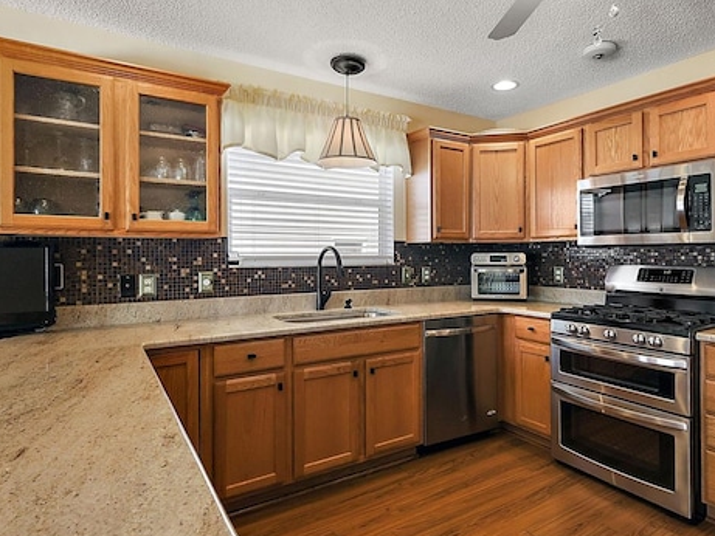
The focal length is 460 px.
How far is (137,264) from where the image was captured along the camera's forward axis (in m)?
2.67

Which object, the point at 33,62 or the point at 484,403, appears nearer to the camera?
the point at 33,62

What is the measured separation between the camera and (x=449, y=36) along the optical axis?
8.06 feet

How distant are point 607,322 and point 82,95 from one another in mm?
2930

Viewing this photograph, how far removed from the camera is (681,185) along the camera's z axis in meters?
2.40

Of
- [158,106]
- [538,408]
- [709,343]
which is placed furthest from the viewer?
[538,408]

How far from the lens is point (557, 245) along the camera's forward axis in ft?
11.6

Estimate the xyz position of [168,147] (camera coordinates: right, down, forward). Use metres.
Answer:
(-1.01, -0.65, 2.53)

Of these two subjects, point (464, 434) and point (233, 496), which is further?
point (464, 434)

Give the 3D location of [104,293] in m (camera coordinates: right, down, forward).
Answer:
(-1.35, 0.13, 2.60)

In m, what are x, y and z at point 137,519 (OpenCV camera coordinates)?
(-0.31, 0.36, 0.70)

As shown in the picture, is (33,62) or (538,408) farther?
(538,408)

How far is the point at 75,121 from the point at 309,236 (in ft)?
4.82

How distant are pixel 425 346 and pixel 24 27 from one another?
275 centimetres

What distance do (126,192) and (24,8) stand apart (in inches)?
41.2

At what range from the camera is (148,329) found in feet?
8.11

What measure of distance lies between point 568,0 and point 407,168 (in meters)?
1.56

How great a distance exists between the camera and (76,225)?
231 cm

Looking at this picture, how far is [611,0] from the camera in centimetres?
205

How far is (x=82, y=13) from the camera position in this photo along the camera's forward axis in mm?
2375

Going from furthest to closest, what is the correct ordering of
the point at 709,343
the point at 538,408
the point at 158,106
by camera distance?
the point at 538,408 → the point at 158,106 → the point at 709,343

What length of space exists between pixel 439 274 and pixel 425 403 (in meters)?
1.17

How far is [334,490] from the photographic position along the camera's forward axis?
103 inches
